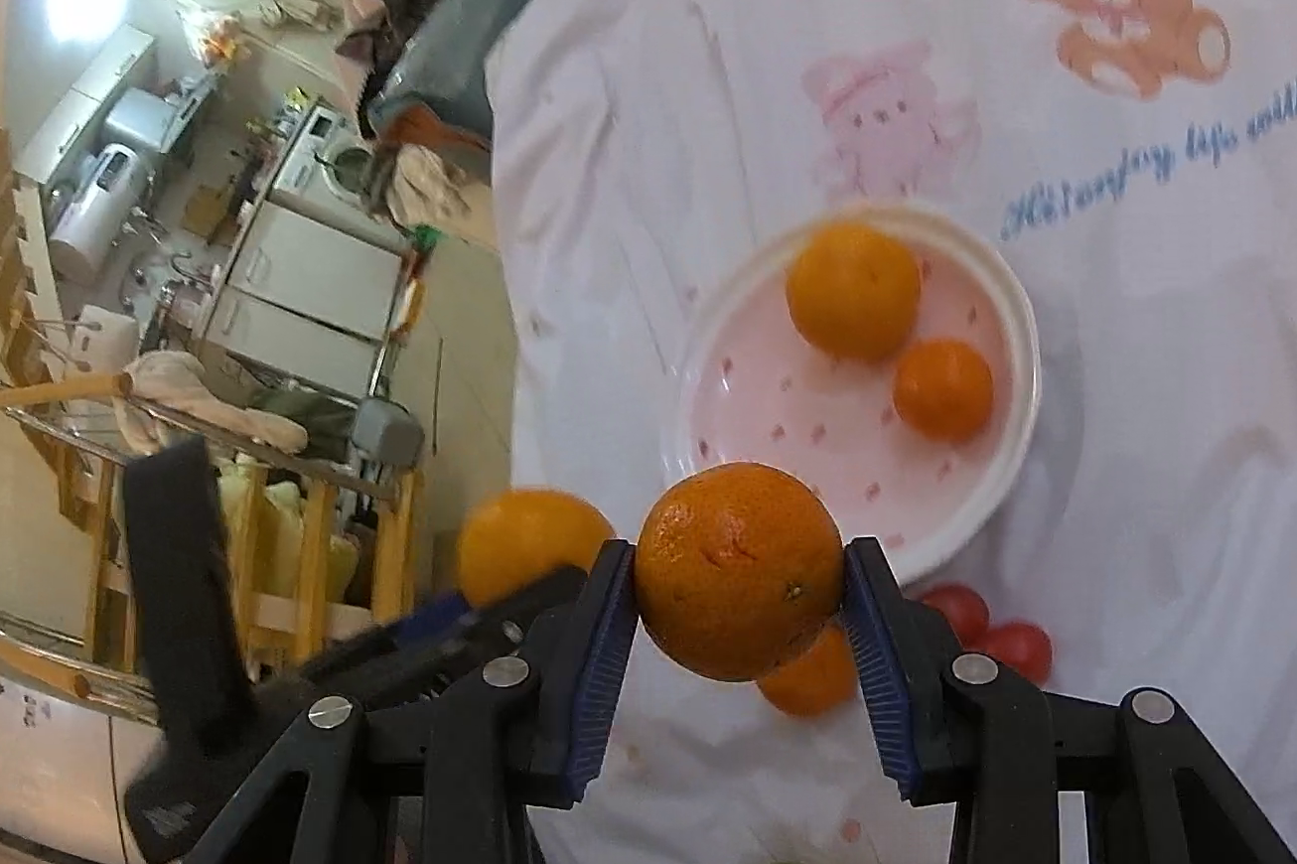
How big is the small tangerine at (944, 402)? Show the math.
Real size ~ 4.3 cm
Endpoints: (944, 338), (944, 443)
Apparent size = 443 - 338 = 105 px
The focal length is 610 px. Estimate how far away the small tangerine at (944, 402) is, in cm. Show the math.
Depth = focal length * real size / apparent size = 610 * 4.3 / 105 = 25.0 cm
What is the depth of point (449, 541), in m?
1.494
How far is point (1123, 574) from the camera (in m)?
0.186
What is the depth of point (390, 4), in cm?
63.7
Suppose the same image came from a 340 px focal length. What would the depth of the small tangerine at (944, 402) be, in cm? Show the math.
Depth = focal length * real size / apparent size = 340 * 4.3 / 105 = 13.9 cm
